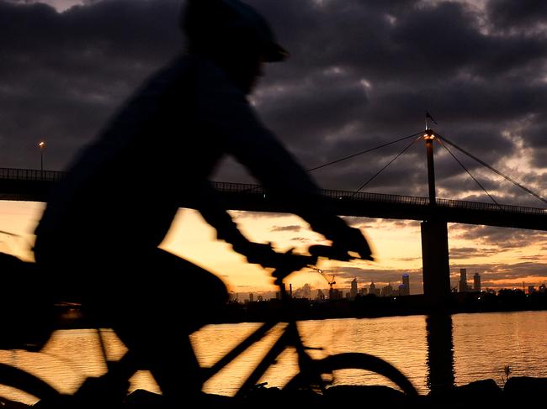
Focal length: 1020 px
The cyclist's jacket near (171, 165) is roughly 0.51 m across.
Relative to the camera, the cyclist's jacket near (171, 165) sits at a depth of 3.14 m.
From the viewpoint of this photo, the bicycle front wheel near (353, 364) is 3.78 m away.
